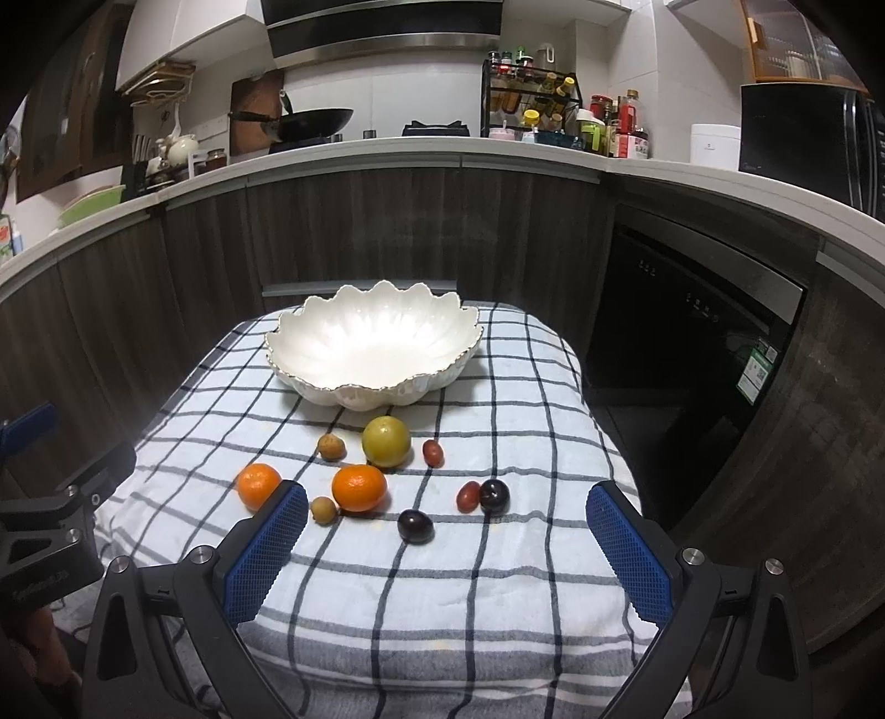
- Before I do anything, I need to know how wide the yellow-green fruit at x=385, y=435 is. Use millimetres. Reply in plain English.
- A grasp on the yellow-green fruit at x=385, y=435 requires a jaw opening of about 45 mm.
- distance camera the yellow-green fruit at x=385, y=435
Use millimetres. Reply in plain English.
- The camera's distance to the yellow-green fruit at x=385, y=435 comes out to 303 mm.
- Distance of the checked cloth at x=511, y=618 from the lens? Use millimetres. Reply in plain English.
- Relative to the camera, the checked cloth at x=511, y=618 sits at a depth of 194 mm.
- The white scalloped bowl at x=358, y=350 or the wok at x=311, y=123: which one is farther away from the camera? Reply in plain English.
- Between the white scalloped bowl at x=358, y=350 and the wok at x=311, y=123, the more distant from the lens is the wok.
